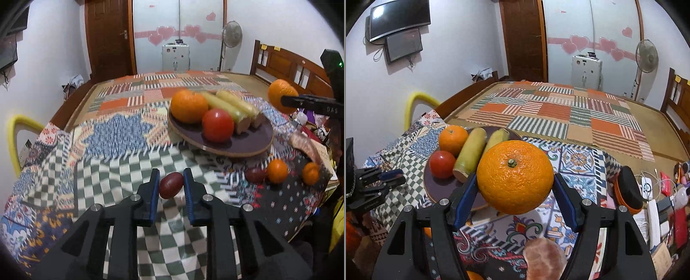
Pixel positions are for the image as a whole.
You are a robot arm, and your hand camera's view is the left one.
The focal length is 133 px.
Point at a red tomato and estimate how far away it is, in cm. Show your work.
Pixel: (218, 125)
Edges: (215, 143), (221, 108)
Size in the image = sqrt((221 - 215)**2 + (143 - 108)**2) = 36 px
Actual size ~ 4.8 cm
Depth = focal length * actual size / size in the image = 133 * 4.8 / 36 = 17.7 cm
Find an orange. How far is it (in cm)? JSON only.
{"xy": [188, 106], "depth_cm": 19.3}
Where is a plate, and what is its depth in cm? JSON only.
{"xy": [238, 146], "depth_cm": 17.9}
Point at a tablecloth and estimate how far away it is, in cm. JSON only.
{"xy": [120, 172], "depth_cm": 16.4}
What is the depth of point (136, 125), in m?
0.243
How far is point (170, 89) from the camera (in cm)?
84.4
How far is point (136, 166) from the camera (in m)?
0.173
